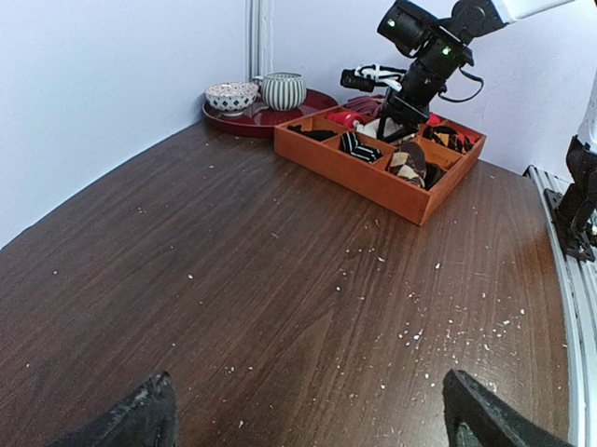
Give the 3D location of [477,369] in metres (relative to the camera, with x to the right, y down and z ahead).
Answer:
(0.157, 0.126, 0.241)

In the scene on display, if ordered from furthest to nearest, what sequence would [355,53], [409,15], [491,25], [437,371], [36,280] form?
[355,53]
[409,15]
[491,25]
[36,280]
[437,371]

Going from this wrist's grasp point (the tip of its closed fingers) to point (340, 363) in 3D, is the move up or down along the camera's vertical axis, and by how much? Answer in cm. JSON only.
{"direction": "down", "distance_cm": 5.8}

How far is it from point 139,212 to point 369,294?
0.309 m

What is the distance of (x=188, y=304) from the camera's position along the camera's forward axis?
28.0 centimetres

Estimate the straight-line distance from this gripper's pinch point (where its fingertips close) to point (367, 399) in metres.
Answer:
0.160

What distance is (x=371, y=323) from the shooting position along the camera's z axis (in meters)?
0.279

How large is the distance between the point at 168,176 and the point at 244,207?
0.499 feet

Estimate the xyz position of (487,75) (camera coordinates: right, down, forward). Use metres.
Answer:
(0.388, -0.337, 0.541)

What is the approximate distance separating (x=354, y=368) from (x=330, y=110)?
46.7cm

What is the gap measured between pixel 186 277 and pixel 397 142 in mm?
374

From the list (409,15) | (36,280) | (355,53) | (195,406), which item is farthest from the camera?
(355,53)

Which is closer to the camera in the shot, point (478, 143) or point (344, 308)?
point (344, 308)

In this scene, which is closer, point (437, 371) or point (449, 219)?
point (437, 371)

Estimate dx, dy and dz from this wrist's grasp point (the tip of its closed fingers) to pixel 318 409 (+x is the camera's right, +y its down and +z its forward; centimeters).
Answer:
(0.8, 8.4, 12.2)

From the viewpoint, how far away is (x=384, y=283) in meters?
0.316

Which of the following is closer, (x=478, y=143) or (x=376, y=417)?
(x=376, y=417)

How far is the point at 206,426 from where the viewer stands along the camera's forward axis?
0.197 metres

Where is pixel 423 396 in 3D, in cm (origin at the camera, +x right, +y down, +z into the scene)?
(9.6, 13.6, 22.4)

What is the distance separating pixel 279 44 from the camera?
70.7 centimetres

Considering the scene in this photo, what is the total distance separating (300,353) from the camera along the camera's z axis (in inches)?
9.94

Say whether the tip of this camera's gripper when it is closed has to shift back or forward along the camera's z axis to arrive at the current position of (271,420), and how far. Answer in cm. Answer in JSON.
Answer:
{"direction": "forward", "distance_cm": 11.3}

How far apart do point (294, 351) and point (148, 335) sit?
133mm

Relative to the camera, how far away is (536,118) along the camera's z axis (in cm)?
53.7

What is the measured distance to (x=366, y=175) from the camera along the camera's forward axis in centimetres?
41.1

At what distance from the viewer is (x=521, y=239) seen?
0.386m

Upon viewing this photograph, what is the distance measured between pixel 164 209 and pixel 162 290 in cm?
13.7
